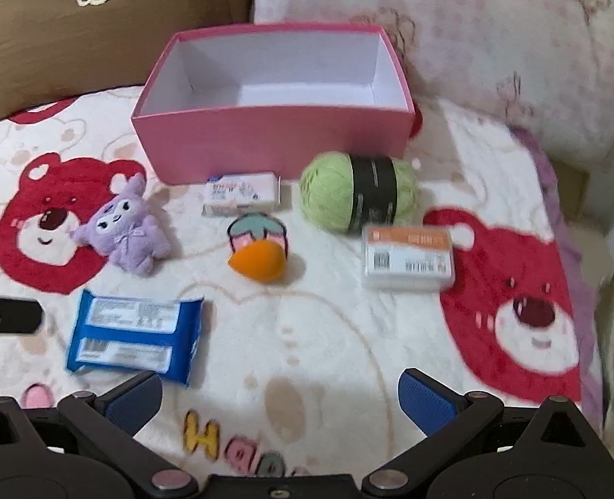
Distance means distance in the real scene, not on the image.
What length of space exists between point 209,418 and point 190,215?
0.716ft

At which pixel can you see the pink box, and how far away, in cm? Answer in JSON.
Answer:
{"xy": [273, 145], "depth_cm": 36.6}

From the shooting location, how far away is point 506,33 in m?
0.386

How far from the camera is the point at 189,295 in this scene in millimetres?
333

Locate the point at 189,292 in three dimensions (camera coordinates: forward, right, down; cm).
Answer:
(33.5, -11.0, 3.9)

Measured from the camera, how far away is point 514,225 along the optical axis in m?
0.382

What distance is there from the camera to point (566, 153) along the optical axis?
1.583 feet

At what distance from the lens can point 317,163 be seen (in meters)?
0.349

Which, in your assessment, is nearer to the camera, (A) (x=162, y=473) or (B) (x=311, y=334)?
(A) (x=162, y=473)

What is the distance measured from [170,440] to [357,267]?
0.232 m

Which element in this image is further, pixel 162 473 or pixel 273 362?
pixel 273 362

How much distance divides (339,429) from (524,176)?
38.8 cm

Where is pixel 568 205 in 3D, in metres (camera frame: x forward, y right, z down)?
(0.671, 0.584, -0.116)

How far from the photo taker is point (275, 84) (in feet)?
1.674

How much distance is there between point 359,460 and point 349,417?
0.036 meters

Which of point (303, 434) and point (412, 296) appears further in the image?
point (412, 296)

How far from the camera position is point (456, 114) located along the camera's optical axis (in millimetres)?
492

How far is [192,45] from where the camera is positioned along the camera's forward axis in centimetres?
44.1
